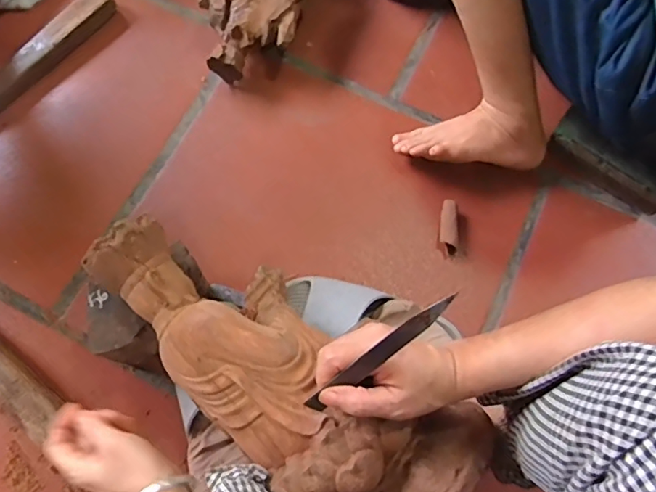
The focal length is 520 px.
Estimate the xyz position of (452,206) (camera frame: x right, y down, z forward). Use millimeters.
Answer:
(172, -55, 729)

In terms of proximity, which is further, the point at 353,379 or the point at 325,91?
the point at 325,91

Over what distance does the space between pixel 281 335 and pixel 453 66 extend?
0.539 m

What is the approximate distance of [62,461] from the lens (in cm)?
44.8

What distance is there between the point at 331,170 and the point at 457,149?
0.574 feet

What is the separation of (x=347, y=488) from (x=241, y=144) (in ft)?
1.560

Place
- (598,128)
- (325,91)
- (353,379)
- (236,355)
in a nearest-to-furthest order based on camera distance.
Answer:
(353,379), (236,355), (598,128), (325,91)

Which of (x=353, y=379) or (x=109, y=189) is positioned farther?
(x=109, y=189)

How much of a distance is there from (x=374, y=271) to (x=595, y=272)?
32.9 centimetres

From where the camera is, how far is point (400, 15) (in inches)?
32.87

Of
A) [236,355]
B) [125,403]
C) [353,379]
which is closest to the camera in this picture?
[353,379]

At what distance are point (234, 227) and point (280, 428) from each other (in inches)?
13.16

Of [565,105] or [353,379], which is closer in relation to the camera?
[353,379]

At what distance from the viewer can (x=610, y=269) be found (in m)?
0.768

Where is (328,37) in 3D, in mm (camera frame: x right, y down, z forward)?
(0, -331, 821)

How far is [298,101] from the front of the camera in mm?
769

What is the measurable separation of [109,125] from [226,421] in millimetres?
497

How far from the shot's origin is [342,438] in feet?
1.402

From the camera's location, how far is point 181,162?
73.4 centimetres

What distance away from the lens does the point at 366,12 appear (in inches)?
32.84

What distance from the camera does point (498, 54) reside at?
2.206ft

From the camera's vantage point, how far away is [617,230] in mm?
761

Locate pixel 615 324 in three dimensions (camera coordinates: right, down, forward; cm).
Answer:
(21.0, 5.8, 39.3)
